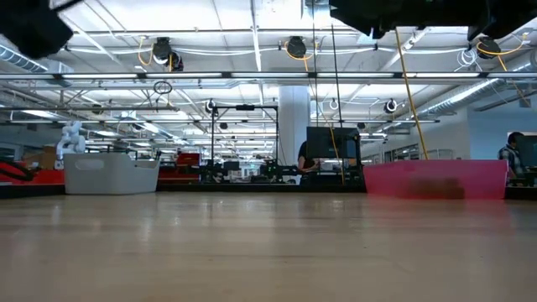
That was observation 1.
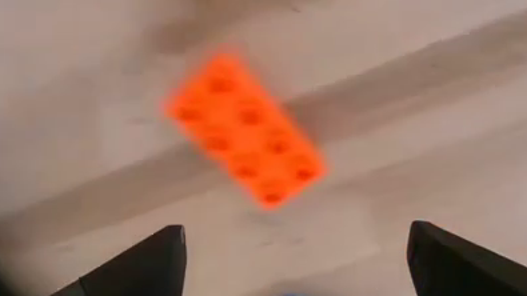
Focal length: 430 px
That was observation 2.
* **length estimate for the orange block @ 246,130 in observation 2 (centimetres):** 6.8
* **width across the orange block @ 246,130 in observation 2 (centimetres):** 3.6
